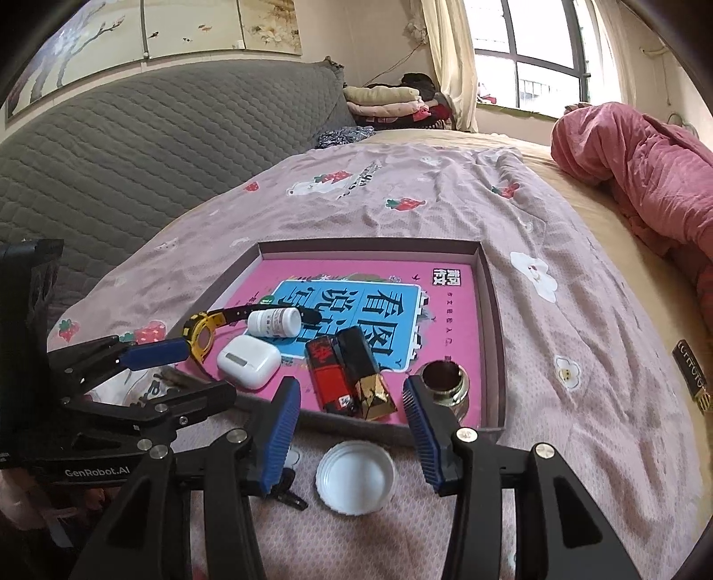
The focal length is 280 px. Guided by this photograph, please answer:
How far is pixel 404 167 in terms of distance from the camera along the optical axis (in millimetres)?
625

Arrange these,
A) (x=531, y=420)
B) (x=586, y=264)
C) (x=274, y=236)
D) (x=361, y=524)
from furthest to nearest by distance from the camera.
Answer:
(x=274, y=236), (x=586, y=264), (x=531, y=420), (x=361, y=524)

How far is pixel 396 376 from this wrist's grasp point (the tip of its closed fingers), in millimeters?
82

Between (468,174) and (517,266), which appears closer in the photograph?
(517,266)

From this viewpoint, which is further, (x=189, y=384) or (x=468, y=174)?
(x=468, y=174)

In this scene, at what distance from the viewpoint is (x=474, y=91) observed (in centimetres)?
159.3

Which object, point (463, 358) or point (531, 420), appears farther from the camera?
point (463, 358)

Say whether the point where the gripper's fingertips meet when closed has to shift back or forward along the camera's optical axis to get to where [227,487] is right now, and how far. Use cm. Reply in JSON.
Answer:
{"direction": "back", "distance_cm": 7.4}

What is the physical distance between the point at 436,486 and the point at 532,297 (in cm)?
24.2

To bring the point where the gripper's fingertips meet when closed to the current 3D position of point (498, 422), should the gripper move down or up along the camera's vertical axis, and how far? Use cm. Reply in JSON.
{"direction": "down", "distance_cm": 2.9}

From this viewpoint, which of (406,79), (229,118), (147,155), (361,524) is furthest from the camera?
(406,79)

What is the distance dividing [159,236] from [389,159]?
0.658 meters

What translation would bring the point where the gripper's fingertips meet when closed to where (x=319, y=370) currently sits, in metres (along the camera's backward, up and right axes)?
(-0.076, -0.007, -0.027)

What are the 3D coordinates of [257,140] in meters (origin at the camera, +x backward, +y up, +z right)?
(-0.889, 0.688, -0.386)

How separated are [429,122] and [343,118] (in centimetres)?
58.9

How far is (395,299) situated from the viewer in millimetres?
274

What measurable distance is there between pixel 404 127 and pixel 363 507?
1943 millimetres

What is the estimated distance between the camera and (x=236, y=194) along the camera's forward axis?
0.652m

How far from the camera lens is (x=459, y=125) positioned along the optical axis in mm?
1855

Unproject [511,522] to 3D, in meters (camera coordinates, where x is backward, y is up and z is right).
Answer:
(-0.102, -0.120, 0.091)

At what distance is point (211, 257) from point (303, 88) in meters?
1.259

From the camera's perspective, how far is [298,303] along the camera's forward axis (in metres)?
0.292

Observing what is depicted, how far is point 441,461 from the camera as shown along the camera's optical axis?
0.227ft

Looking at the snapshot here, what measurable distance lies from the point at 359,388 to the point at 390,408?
0.025m

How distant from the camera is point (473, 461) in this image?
0.210 ft

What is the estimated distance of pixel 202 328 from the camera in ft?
0.771

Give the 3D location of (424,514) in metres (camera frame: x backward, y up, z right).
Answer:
(-0.131, -0.124, 0.043)
